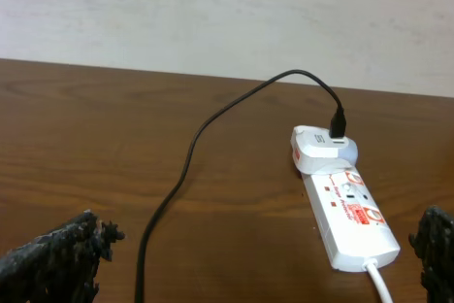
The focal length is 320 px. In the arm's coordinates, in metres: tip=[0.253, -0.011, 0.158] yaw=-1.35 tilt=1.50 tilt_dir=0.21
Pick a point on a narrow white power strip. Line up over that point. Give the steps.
Narrow white power strip: pixel (362, 246)
Where the gripper would land: below the image
Offset right in the image ≈ 0.111 m
Offset up in the image ≈ 0.126 m
Image right, in the arm's axes = (cos(yaw), sin(yaw)) = (cos(-1.35), sin(-1.35)) = (0.219, -0.976)
Image up, in the arm's axes = (-sin(yaw), cos(yaw)) = (0.976, 0.219)
Move = offset right × image right + offset up × image up = 0.111 × (0.219, -0.976) + 0.126 × (0.976, 0.219) = (0.147, -0.081) m
Target = tip + move = (0.253, -0.011) + (0.147, -0.081) = (0.400, -0.092) m
Length of the move = √(0.147² + (-0.081)²) = 0.168 m
Already lined up (within 0.02 m)? 0.168 ≥ 0.02, so no
